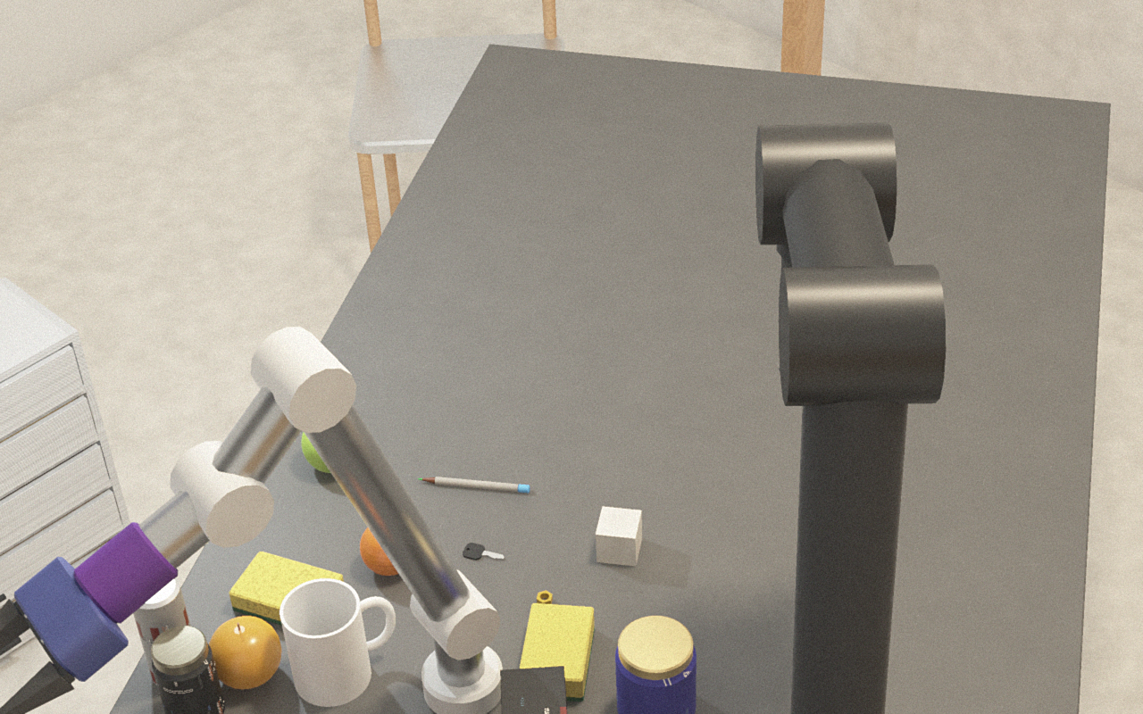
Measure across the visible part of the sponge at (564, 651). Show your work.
Real size ≈ 7.0 cm
Edge pixels: (524, 645), (590, 655)
Size in the image = sqrt((590 - 524)^2 + (655 - 645)^2) = 67 px
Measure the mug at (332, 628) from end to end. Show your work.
Real size ≈ 13.0 cm
Edge pixels: (303, 699), (350, 586)
Size in the image = sqrt((350 - 303)^2 + (699 - 586)^2) = 122 px
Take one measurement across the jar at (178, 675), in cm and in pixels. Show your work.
Real size ≈ 5.9 cm
Edge pixels: (156, 681), (214, 666)
Size in the image = sqrt((214 - 156)^2 + (681 - 666)^2) = 60 px
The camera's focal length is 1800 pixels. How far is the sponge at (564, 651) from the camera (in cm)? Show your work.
Depth = focal length * real size / size in the image = 1800 * 7.0 / 67 = 188.1 cm
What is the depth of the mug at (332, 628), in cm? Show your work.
Depth = focal length * real size / size in the image = 1800 * 13.0 / 122 = 191.8 cm
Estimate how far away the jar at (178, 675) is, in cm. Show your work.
Depth = focal length * real size / size in the image = 1800 * 5.9 / 60 = 177.0 cm
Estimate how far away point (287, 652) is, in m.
1.889
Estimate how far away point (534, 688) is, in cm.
180.2
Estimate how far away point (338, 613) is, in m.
1.922
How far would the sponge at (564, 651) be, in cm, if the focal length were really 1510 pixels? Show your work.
Depth = focal length * real size / size in the image = 1510 * 7.0 / 67 = 157.8 cm
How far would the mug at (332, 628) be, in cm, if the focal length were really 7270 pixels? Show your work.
Depth = focal length * real size / size in the image = 7270 * 13.0 / 122 = 774.7 cm
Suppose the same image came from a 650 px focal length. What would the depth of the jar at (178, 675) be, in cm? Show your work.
Depth = focal length * real size / size in the image = 650 * 5.9 / 60 = 63.9 cm
